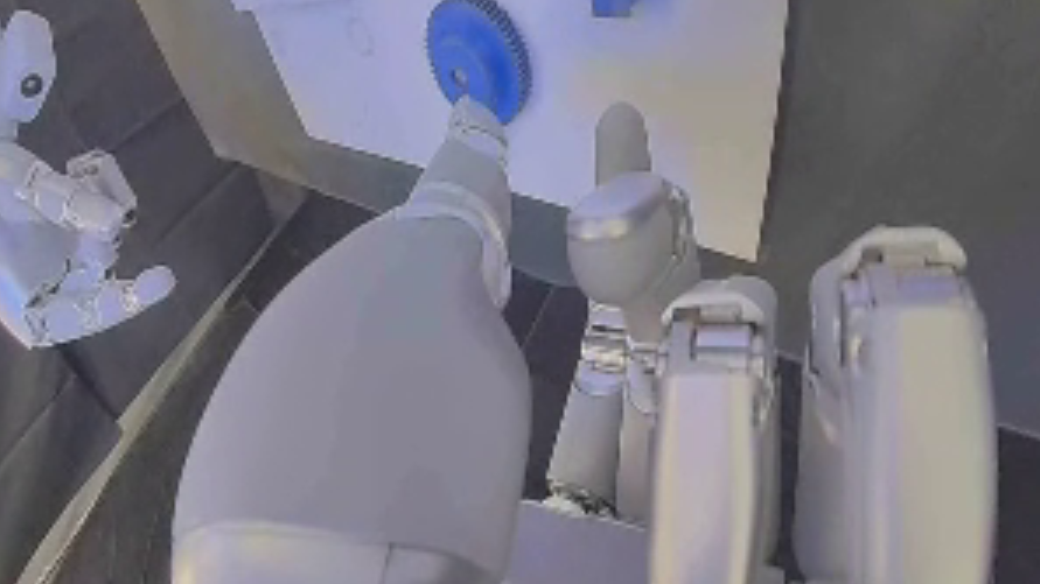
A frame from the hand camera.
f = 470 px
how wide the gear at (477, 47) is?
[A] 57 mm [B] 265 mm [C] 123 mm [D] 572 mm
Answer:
A
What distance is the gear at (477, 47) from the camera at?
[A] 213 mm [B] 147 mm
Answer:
A
